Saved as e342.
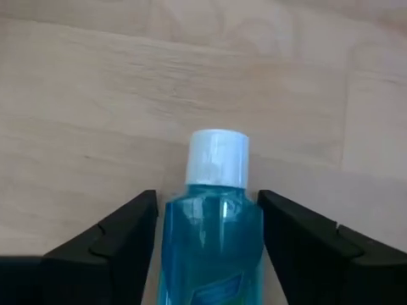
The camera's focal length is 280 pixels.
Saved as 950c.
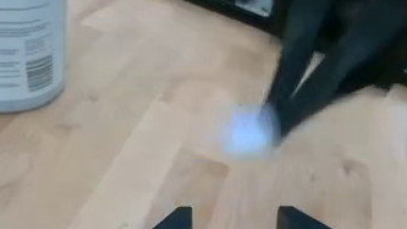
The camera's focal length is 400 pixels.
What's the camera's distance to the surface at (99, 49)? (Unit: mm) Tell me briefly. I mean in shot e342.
Estimated at 99 millimeters.

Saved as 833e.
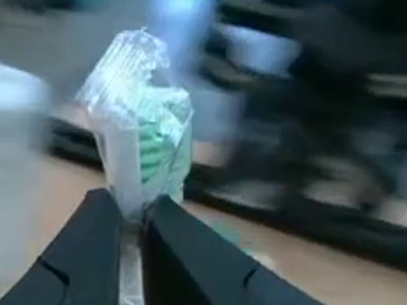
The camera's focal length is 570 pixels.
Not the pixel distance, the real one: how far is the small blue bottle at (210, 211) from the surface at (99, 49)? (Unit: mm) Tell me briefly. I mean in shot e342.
~71 millimeters

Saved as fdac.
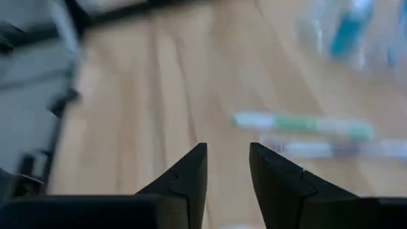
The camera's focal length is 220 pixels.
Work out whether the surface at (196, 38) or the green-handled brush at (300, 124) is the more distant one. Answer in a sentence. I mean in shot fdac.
The surface at (196, 38) is further.

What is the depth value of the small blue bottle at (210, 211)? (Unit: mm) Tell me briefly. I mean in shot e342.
Roughly 87 millimeters from the viewpoint.

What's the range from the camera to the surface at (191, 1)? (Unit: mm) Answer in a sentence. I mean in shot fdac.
It's roughly 561 millimeters from the lens.

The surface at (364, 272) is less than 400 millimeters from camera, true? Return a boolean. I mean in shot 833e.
false

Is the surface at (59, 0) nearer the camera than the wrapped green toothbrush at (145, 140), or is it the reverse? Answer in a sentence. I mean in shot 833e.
That would be the wrapped green toothbrush at (145, 140).

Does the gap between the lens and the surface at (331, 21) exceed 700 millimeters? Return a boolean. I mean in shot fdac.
false

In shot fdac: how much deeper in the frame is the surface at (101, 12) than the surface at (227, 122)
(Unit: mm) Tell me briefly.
Something like 247 millimeters.

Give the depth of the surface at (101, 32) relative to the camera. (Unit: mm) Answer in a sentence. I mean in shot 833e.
That's 4494 millimeters.

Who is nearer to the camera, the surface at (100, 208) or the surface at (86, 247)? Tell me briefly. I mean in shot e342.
The surface at (86, 247), it seems.

